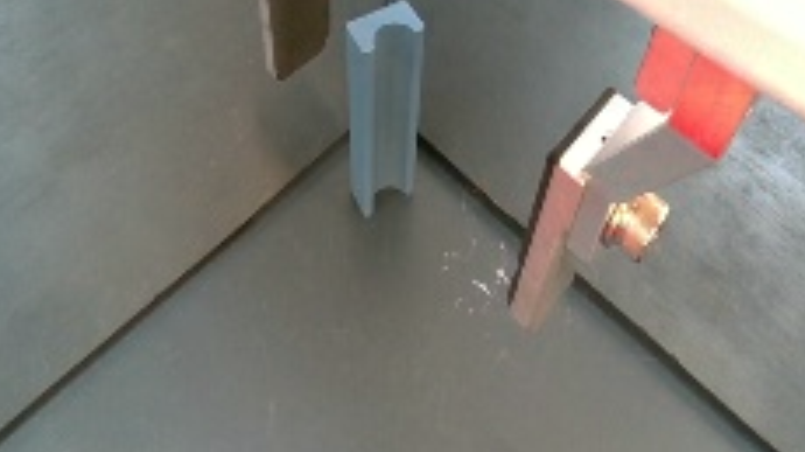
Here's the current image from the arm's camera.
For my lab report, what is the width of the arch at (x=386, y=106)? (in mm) About 41 mm, judging by the image.
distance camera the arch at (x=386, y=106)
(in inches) About 13.6 in.
